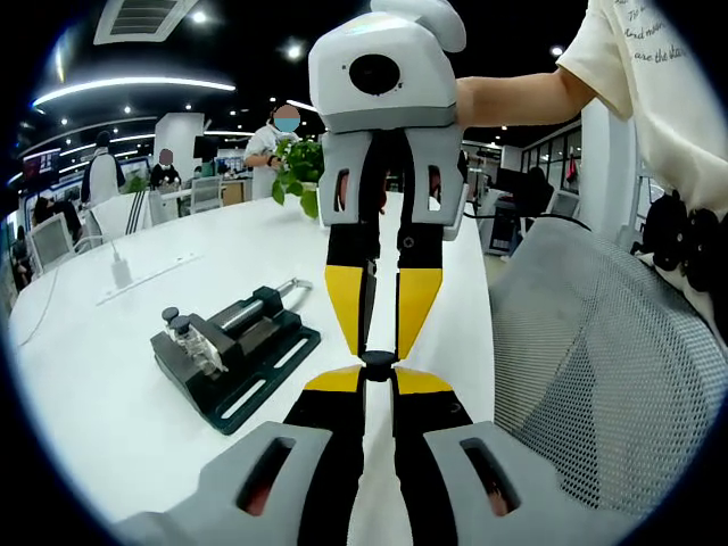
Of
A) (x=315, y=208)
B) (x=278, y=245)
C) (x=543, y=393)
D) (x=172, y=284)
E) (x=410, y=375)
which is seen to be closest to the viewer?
(x=410, y=375)

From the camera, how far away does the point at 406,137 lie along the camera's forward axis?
122 millimetres

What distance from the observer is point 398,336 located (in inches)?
4.40

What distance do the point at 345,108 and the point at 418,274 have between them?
91mm

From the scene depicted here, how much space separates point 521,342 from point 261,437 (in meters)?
0.281

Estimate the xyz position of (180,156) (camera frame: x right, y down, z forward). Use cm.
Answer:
(-421.6, -239.7, 363.0)

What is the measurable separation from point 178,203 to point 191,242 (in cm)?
303.3

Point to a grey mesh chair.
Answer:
[592, 342]

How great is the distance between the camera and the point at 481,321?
0.972ft

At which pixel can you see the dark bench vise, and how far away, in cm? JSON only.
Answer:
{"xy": [245, 347], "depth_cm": 18.7}

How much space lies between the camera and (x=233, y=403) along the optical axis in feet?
0.494

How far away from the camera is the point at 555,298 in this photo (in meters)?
0.223

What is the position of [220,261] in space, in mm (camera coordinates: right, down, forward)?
(-313, -9, 427)

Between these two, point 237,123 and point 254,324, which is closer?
point 254,324

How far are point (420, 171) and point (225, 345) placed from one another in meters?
0.188

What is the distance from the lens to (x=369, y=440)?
0.465 feet

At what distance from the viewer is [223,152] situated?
183.69 inches

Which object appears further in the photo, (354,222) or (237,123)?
(237,123)

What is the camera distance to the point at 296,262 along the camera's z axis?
0.446 m

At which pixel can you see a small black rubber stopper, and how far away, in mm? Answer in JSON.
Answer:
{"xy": [378, 360], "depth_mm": 114}
